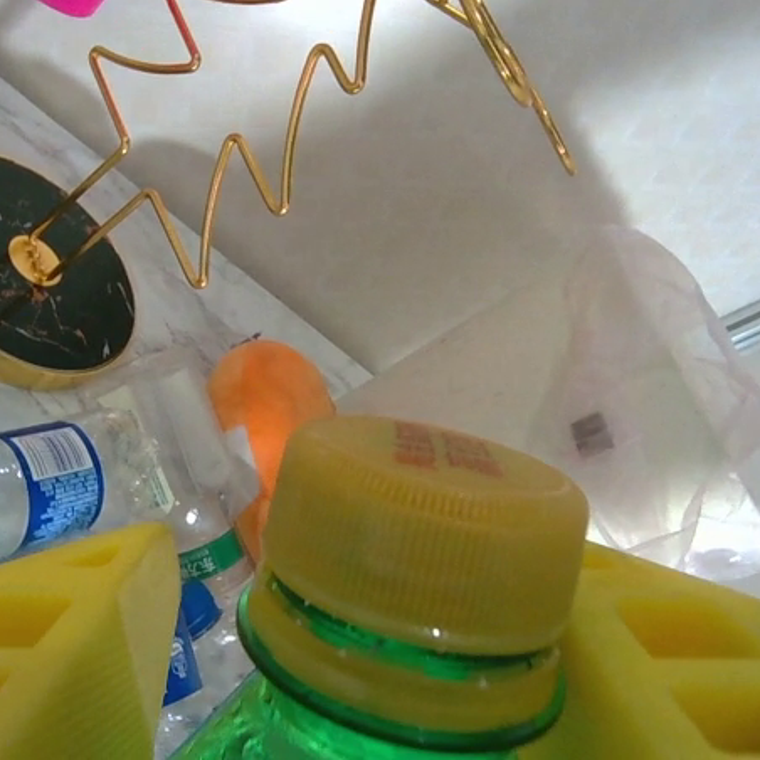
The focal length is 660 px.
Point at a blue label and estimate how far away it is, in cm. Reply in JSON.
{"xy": [54, 453], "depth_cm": 30.1}
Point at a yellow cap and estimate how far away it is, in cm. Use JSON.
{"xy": [432, 537], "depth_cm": 5.9}
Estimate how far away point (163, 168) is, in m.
0.565
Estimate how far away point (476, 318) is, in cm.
53.2
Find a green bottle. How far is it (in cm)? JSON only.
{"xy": [402, 617], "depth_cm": 5.9}
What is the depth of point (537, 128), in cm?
56.2
